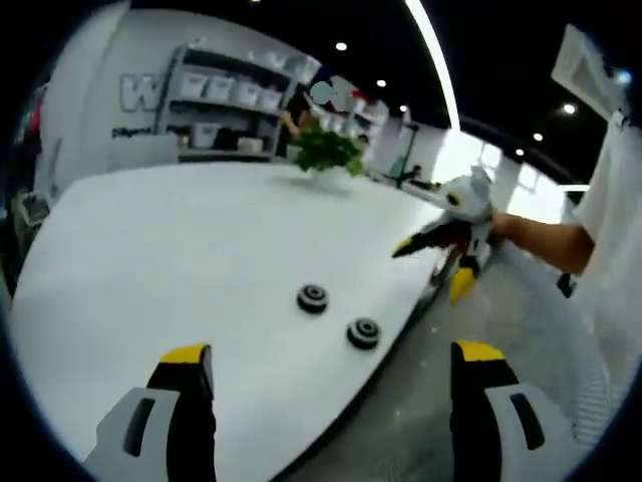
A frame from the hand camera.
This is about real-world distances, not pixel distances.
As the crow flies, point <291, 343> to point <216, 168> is 1025mm.
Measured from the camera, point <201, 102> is 1515mm away.
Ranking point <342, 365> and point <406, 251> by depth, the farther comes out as point <406, 251>.
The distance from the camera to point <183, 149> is 1605mm.
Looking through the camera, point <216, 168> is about 938mm away.
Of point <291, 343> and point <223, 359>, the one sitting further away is point <291, 343>.
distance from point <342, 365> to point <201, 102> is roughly 2426mm
